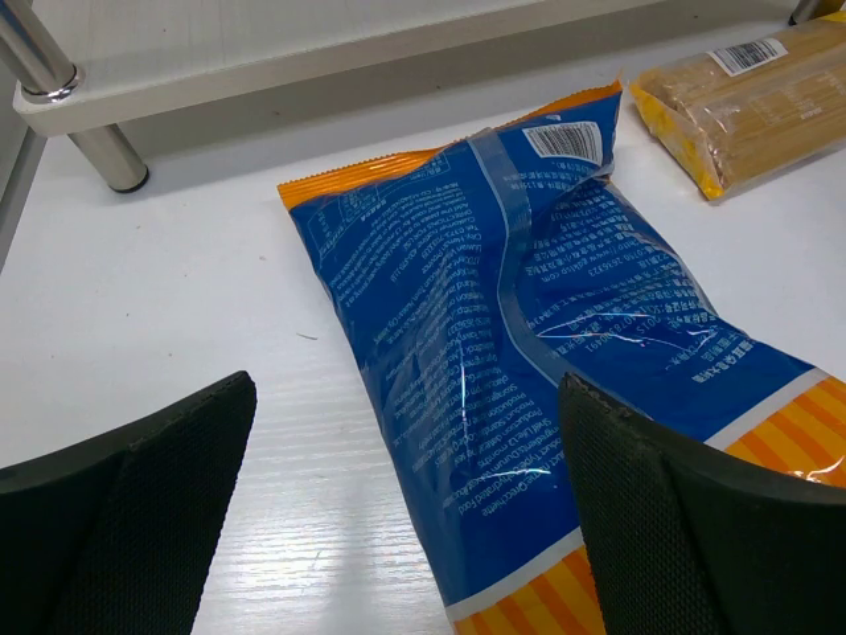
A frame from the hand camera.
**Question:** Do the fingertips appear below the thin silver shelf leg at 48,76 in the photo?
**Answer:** yes

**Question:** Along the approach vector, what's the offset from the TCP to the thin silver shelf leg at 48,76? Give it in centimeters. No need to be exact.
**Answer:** about 16 centimetres

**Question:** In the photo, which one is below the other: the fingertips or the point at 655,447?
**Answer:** the point at 655,447

